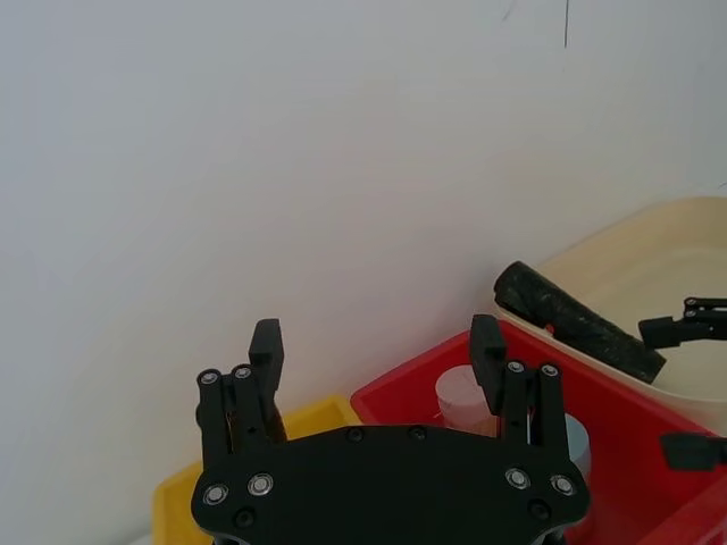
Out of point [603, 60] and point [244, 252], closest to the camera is point [244, 252].
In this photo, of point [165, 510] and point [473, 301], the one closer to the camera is point [165, 510].
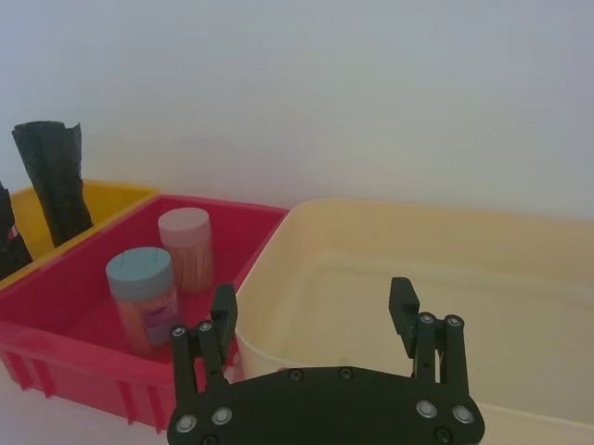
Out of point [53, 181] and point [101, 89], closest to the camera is point [53, 181].
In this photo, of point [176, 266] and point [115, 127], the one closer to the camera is point [176, 266].
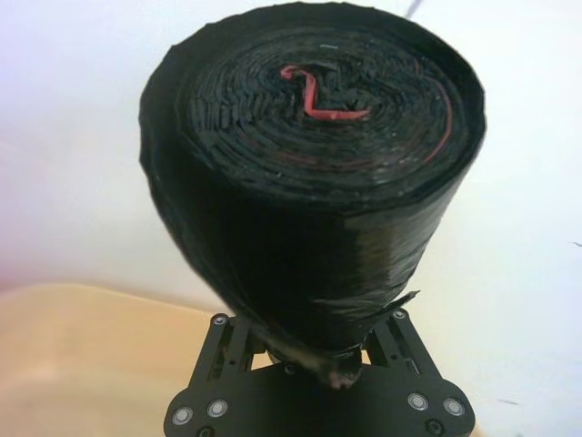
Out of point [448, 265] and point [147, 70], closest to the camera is point [147, 70].
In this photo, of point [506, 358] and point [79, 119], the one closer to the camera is point [79, 119].
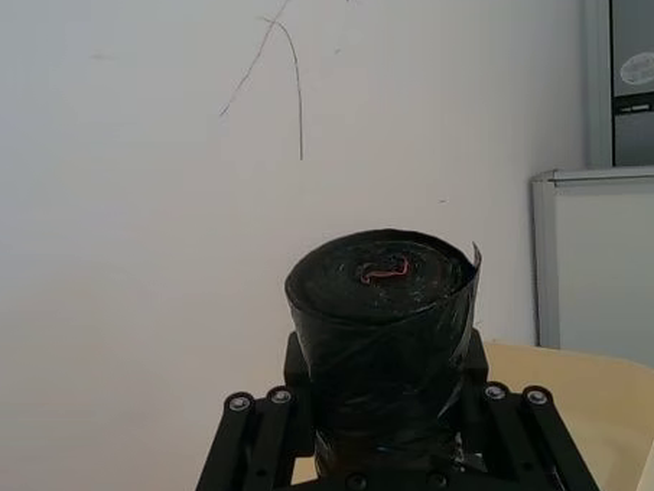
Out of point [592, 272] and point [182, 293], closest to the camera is point [182, 293].
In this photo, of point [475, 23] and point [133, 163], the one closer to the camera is point [133, 163].
